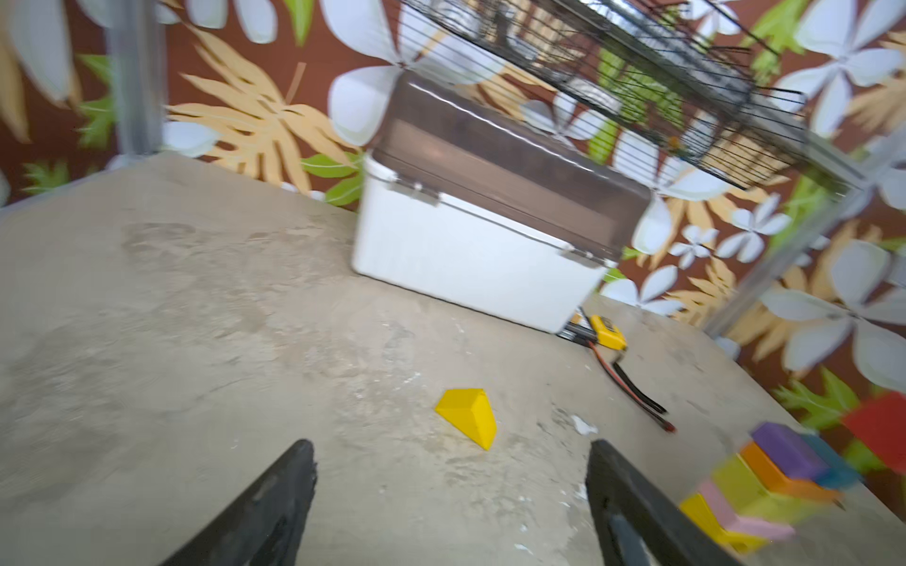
Relative to the jaws, the side-to-side position of the tower at x=765, y=481 is twenty-two centimetres to the right.
Measured along the approach axis, the fingertips are short of the tower at x=765, y=481 by seven centimetres.
The TCP, moving up or down in the tool frame to center on the tower at x=765, y=481, needs to go thirteen centimetres down.
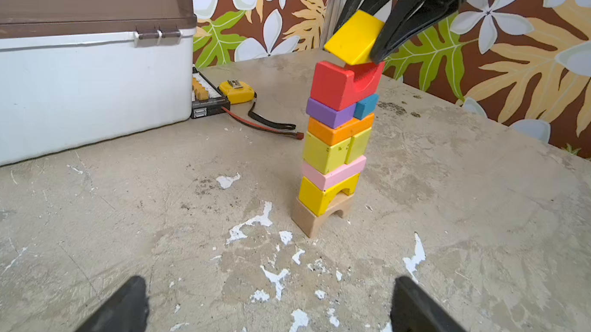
Relative to the jaws, the side-to-side position of the red arch is six centimetres to the right.
Measured along the approach axis, the fingertips are short of the tilted yellow block by sixteen centimetres.
The TCP, moving up or down in the tool frame to center on the tilted yellow block, needs to go five centimetres up.
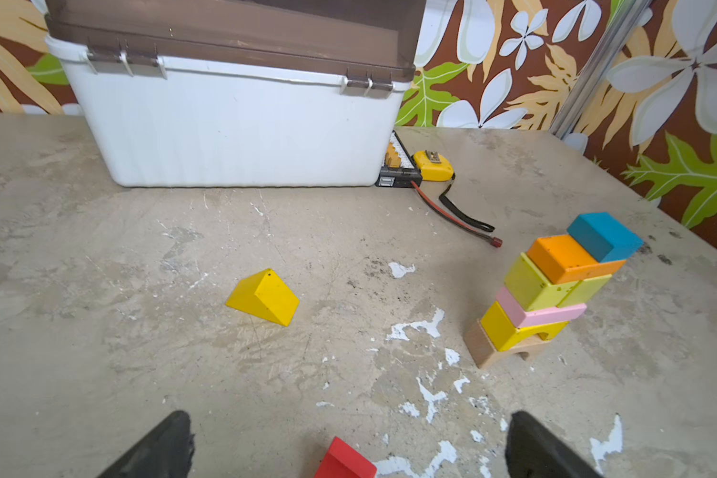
Relative to the jaws, the side-to-side position of the orange block at x=567, y=259 is fourteen centimetres to the right.
Measured along the approach axis, the fingertips are short of the teal block at x=604, y=234 by thirteen centimetres.
